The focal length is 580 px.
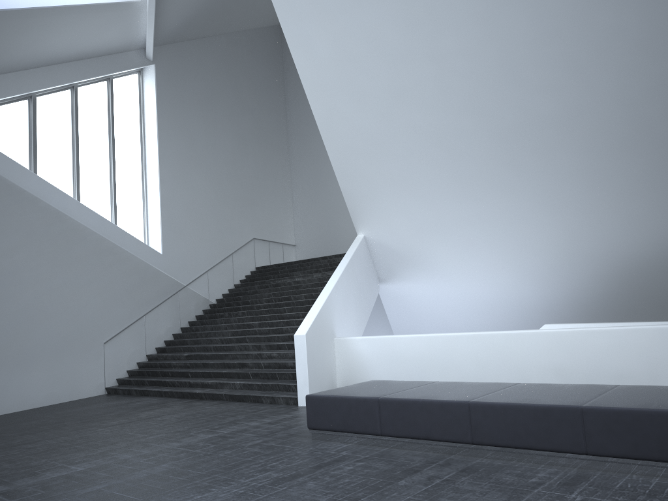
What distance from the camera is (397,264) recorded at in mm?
16381

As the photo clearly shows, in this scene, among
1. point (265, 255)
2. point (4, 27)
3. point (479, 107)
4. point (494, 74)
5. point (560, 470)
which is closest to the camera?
point (560, 470)

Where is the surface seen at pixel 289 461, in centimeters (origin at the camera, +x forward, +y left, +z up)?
(636, 49, -232)

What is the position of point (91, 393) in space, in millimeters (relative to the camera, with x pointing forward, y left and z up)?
(14151, 5928, -3487)

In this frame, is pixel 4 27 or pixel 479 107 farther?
pixel 4 27

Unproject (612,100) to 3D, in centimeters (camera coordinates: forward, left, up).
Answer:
(903, -435, 234)

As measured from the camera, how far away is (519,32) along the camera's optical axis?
8.94 m

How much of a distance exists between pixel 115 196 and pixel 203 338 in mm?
4706

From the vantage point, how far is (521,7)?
339 inches

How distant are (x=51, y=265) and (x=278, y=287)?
6.61m

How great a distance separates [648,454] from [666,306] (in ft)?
27.1

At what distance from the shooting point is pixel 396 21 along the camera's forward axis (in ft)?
32.7

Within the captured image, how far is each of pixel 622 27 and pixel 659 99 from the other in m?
1.32

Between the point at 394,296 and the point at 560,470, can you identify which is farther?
the point at 394,296

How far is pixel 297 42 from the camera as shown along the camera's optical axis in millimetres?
11570

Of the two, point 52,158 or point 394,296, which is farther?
point 394,296

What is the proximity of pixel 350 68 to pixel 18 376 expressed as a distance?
954 centimetres

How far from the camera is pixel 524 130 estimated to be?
34.0 feet

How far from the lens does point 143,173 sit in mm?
17493

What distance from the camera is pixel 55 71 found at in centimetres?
1423

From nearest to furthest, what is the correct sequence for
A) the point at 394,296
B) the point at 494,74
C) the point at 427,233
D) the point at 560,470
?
the point at 560,470
the point at 494,74
the point at 427,233
the point at 394,296

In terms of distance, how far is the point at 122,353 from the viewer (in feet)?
49.9

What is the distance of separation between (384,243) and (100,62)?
9.12 m
